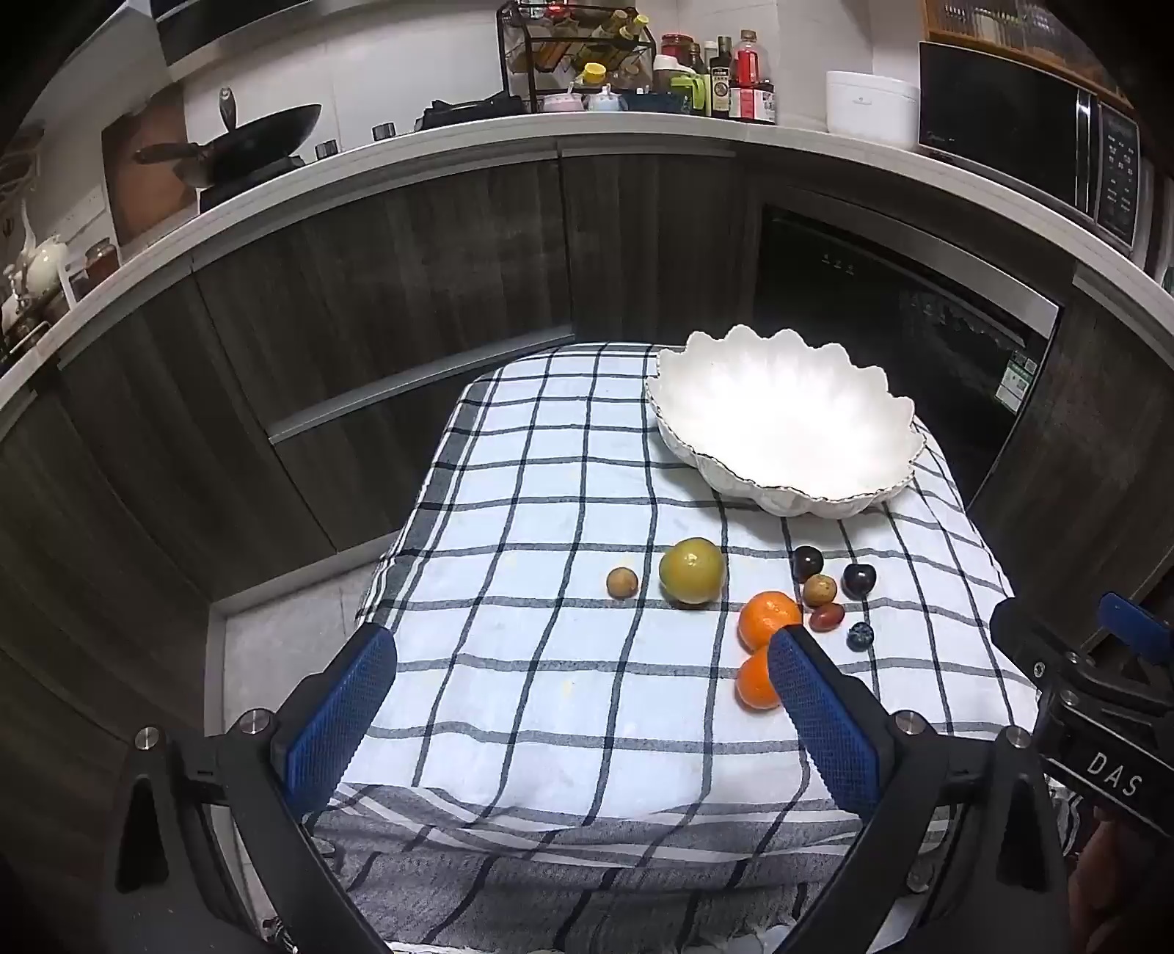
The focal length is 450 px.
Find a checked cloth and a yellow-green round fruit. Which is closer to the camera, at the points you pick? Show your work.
Checked cloth: at (560, 730), depth ≈ 26.1 cm
Yellow-green round fruit: at (690, 568), depth ≈ 30.2 cm
Comparison: 26.1 < 30.2
Answer: checked cloth
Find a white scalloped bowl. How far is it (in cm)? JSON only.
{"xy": [780, 422], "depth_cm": 46.4}
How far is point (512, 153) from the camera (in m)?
0.52
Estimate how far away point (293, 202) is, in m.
0.43
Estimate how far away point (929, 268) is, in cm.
44.6
